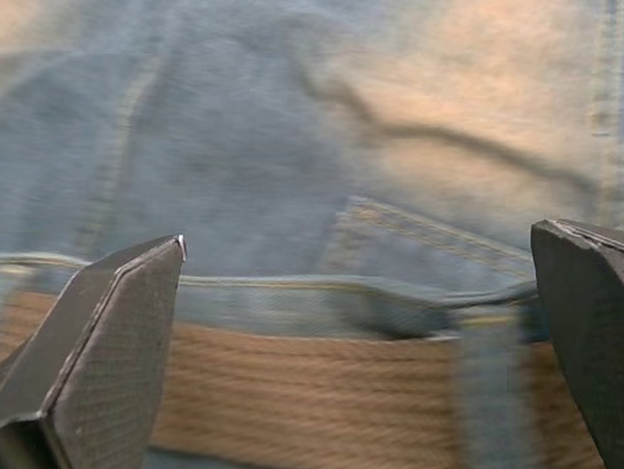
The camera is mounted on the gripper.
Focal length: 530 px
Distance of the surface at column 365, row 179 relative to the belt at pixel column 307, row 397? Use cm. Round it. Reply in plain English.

About 8cm, straight-line.

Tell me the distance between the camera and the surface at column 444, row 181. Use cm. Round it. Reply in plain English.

16cm, roughly.

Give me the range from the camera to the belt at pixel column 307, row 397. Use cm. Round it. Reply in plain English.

The camera is 11cm from the belt at pixel column 307, row 397.

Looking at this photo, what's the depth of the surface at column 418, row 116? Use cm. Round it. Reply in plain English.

I'd estimate 17cm.

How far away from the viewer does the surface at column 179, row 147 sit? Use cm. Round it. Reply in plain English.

Depth: 18cm.

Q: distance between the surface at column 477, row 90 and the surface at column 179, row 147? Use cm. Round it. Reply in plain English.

~11cm

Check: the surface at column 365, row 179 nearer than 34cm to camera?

yes

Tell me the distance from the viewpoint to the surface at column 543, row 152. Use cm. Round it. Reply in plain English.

The camera is 16cm from the surface at column 543, row 152.

